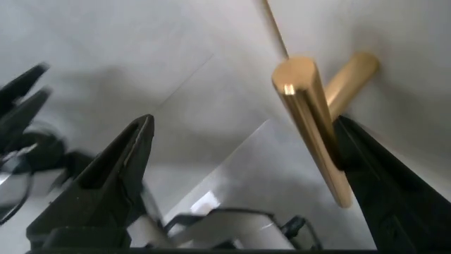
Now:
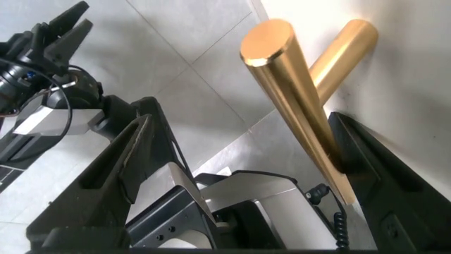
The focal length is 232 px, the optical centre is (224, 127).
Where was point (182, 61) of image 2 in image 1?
[151, 104]
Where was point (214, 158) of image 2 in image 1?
[190, 194]
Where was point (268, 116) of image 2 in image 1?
[242, 145]
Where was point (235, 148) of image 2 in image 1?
[211, 181]
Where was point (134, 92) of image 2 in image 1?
[103, 138]
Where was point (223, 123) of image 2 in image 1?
[199, 157]
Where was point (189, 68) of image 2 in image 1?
[159, 109]
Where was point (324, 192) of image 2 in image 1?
[300, 223]
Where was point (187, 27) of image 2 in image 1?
[153, 73]
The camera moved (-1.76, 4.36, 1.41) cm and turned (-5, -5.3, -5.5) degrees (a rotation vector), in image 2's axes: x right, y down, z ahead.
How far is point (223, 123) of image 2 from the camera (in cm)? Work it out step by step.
In image 1: (199, 157)
Lens distortion: small
Corrected for the turn = (199, 157) rotated by (5, 5.3, 5.5) degrees = (219, 135)
Parallax in y = 135 - 123 = 12 px
Pixels from centre = 135 - 127 = 8 px
Depth = (focal length * move down - pixels from centre * move ahead) / parallax = (232 * 4.36 - 8 * 1.41) / 12 = (1011.52 - 11.28) / 12 = 1000.24 / 12 = 83.4 cm
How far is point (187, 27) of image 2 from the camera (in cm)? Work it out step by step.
In image 1: (153, 73)
Lens distortion: small
Corrected for the turn = (153, 73) rotated by (5, 5.3, 5.5) degrees = (181, 47)
Parallax in y = 47 - 27 = 20 px
Pixels from centre = 47 - 127 = -80 px
Depth = (focal length * move down - pixels from centre * move ahead) / parallax = (232 * 4.36 - (-80) * 1.41) / 20 = (1011.52 - (-112.8)) / 20 = 1124.32 / 20 = 56.2 cm
